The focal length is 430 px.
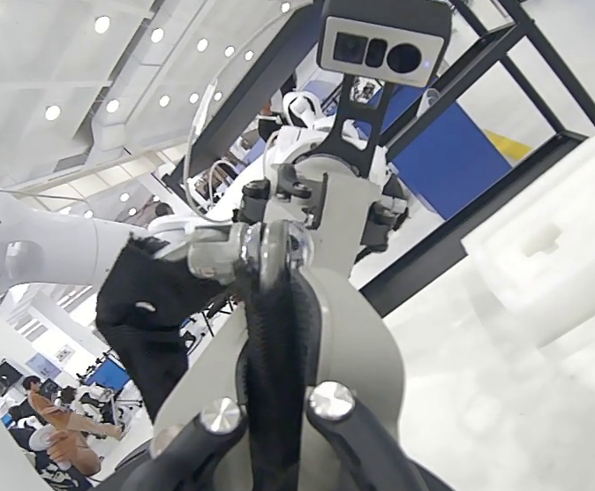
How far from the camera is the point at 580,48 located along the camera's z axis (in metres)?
2.744

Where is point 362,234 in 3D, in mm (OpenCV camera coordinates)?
(32, -5, 232)

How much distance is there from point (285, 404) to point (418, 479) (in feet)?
0.137

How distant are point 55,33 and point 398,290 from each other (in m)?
5.170

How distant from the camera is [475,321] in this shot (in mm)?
485

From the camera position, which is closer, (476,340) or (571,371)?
(571,371)

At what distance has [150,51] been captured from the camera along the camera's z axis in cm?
596.9

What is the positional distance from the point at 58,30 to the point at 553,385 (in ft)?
18.998

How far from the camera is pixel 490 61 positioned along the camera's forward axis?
889mm

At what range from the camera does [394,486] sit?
0.067 m

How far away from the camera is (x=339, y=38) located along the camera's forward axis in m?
0.236

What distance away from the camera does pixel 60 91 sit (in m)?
5.318

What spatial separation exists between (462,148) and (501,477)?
6.971 feet

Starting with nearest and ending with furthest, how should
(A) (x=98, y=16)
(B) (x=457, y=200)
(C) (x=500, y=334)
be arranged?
(C) (x=500, y=334), (B) (x=457, y=200), (A) (x=98, y=16)

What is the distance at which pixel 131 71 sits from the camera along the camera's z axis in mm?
5934

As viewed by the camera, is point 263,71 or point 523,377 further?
point 263,71

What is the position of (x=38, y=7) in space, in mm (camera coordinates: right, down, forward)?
(-2613, -2371, 4338)

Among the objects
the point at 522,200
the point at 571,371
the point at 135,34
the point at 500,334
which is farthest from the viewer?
the point at 135,34

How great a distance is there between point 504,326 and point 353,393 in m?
0.414

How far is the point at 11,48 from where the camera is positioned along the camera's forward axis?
439.7cm

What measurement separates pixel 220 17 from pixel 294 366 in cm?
712.0

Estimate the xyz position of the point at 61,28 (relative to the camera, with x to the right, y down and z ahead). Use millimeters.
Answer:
(-2614, -2357, 4762)
